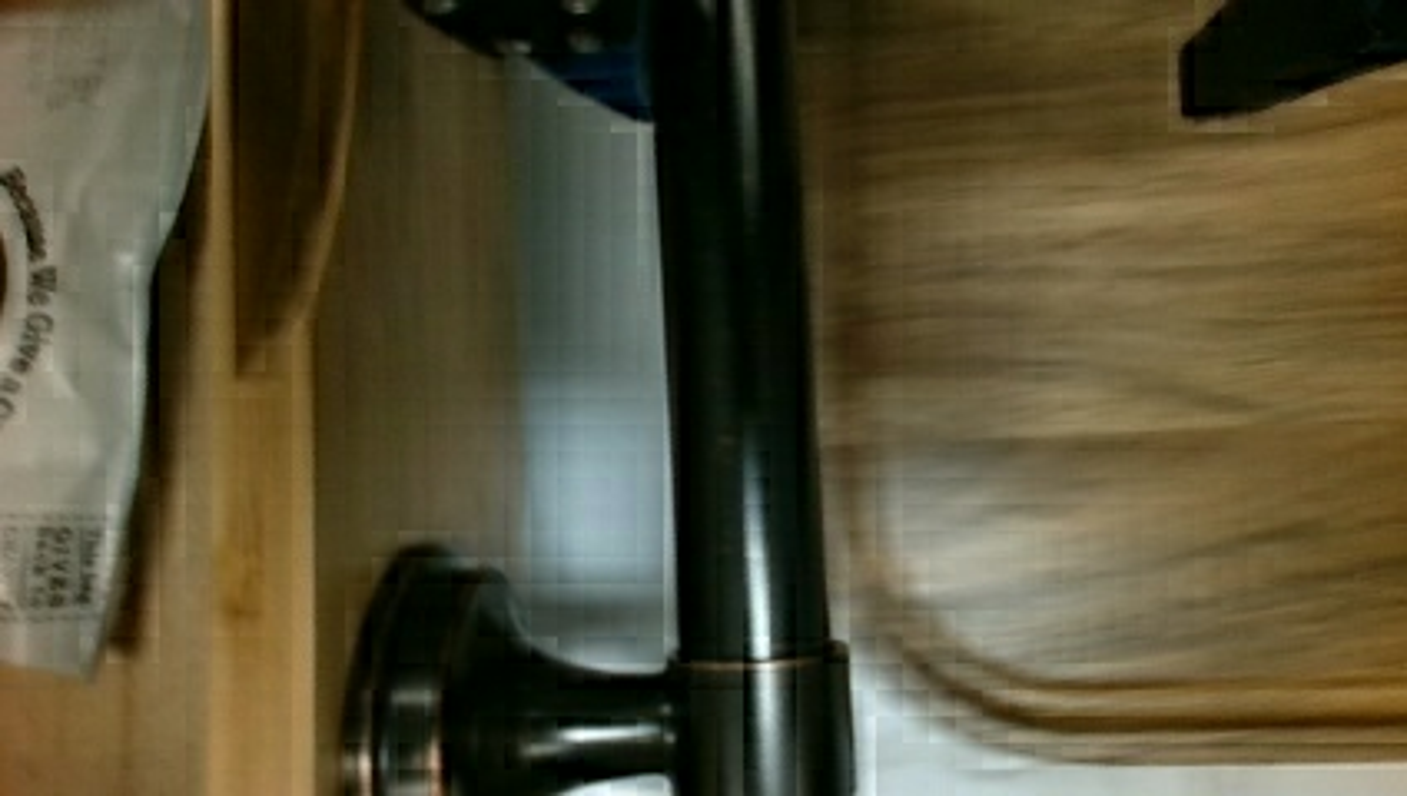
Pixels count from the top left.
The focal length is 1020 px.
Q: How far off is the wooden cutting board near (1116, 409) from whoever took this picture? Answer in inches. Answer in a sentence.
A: Relative to the camera, the wooden cutting board near (1116, 409) sits at a depth of 8.1 inches.
